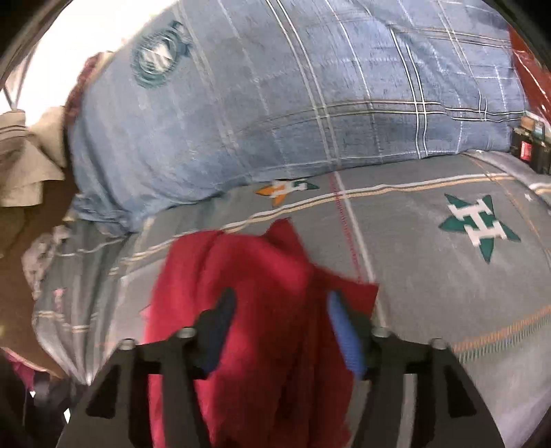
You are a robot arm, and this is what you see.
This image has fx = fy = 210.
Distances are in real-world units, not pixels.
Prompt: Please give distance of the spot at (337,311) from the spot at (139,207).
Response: about 0.536 m

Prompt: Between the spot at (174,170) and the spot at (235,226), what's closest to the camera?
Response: the spot at (235,226)

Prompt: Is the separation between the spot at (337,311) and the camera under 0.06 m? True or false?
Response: false

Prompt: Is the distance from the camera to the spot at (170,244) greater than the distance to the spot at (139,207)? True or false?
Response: false

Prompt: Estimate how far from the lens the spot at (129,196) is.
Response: about 0.430 m

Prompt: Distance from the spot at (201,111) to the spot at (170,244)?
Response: about 0.240 m

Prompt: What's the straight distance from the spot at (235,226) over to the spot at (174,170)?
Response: about 0.196 m

